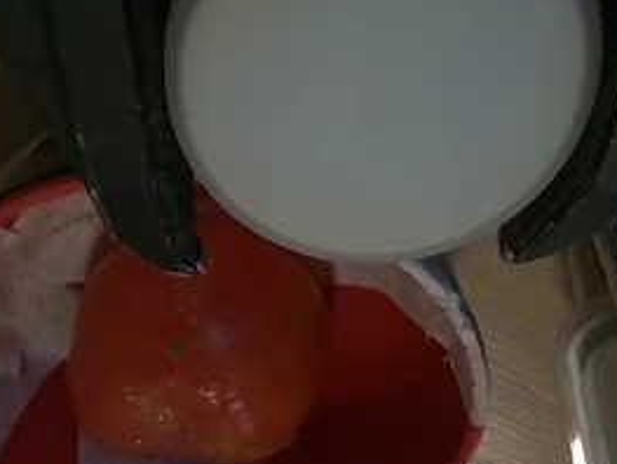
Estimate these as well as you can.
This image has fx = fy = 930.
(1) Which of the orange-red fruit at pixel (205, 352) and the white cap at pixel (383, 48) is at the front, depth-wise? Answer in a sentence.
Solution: Between the orange-red fruit at pixel (205, 352) and the white cap at pixel (383, 48), the lens is nearest to the white cap.
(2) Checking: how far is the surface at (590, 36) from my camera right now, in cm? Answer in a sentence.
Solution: The surface at (590, 36) has a depth from the camera of 7.5 cm.
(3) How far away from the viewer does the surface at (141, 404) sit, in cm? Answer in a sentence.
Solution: The surface at (141, 404) sits 23.4 cm from the camera.
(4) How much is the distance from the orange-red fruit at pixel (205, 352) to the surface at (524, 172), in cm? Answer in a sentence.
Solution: The surface at (524, 172) lies at a distance from the orange-red fruit at pixel (205, 352) of about 15.3 cm.
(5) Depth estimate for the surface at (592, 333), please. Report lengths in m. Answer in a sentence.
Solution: The z-distance from the camera to the surface at (592, 333) is 0.216 m.
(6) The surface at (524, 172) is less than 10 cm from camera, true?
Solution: Yes
